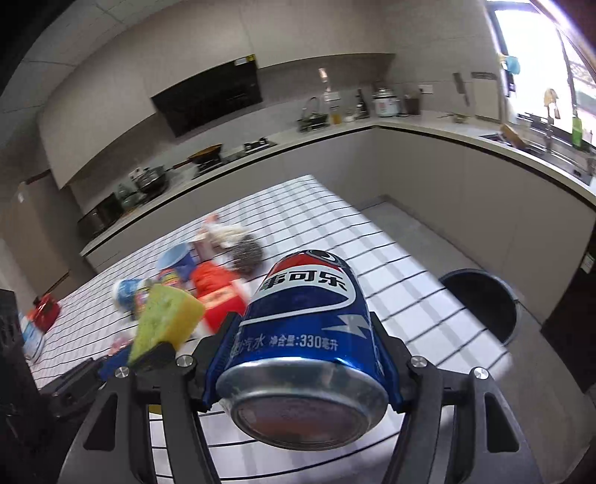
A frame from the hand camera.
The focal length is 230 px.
(1) Checking: how far is the dark round bin from my camera right now?
Solution: 0.46 m.
(2) Does the camera see the spot at pixel (132, 232) from a shorter distance than the spot at pixel (355, 198)? (yes/no)
Solution: Yes.
(3) Judging from the image, how far is the spot at pixel (257, 150) from the spot at pixel (228, 104)?
Solution: 0.62 m.
